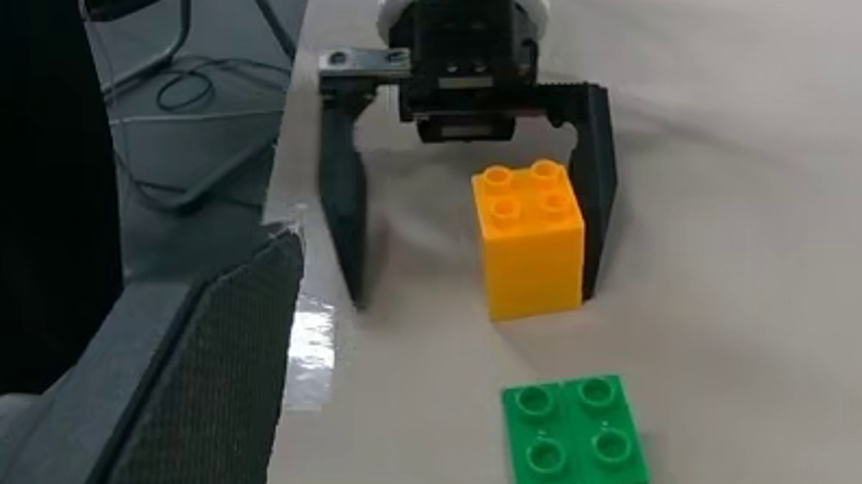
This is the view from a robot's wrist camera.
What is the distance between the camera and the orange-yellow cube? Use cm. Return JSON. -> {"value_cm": 25}
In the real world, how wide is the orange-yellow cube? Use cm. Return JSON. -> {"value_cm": 3}
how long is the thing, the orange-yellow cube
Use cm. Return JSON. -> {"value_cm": 5}
